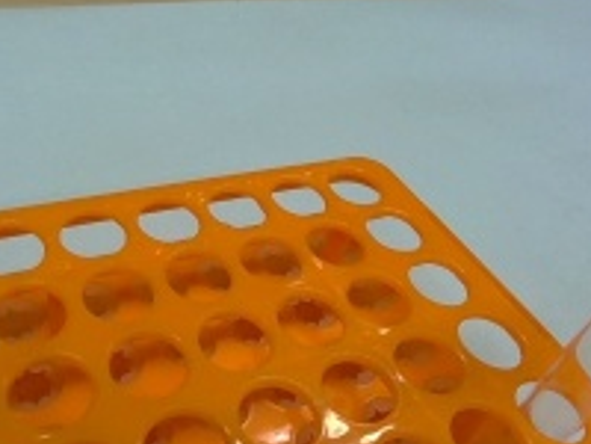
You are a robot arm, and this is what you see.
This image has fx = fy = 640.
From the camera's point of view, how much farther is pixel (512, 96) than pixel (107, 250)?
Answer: 23.1 cm
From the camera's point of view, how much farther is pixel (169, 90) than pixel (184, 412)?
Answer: 18.8 cm
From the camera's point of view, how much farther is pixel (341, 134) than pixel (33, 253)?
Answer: 16.2 cm
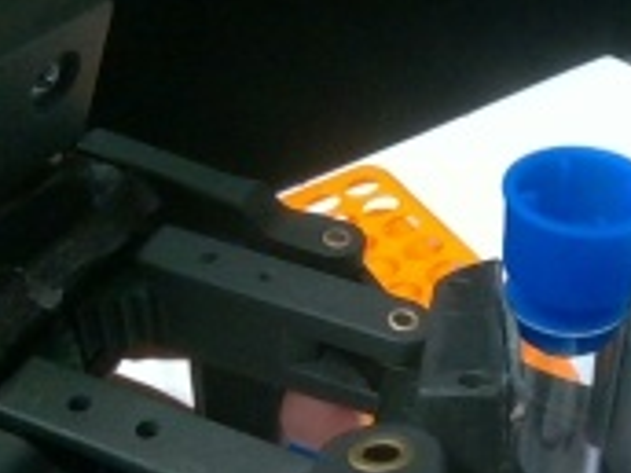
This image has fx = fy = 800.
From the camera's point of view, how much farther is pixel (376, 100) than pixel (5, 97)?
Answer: 104.6 cm
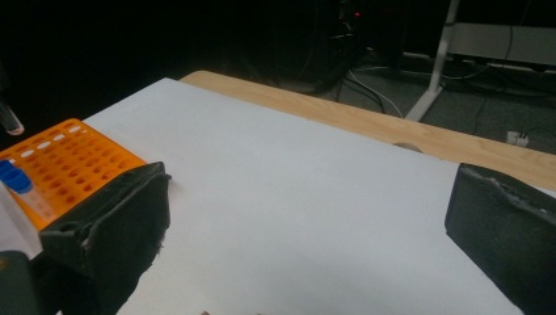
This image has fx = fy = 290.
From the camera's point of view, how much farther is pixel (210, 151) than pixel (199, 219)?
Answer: 9.9 cm
